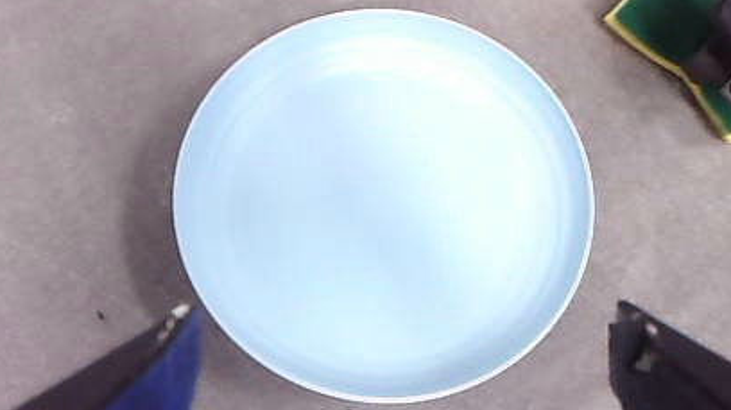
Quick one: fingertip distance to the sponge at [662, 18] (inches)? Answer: 14.0 inches
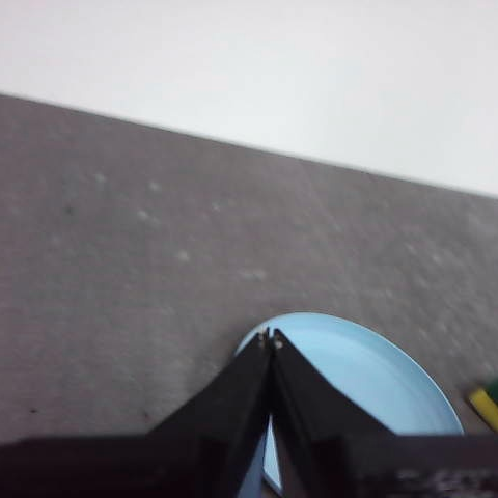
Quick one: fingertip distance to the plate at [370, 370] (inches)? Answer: 13.1 inches
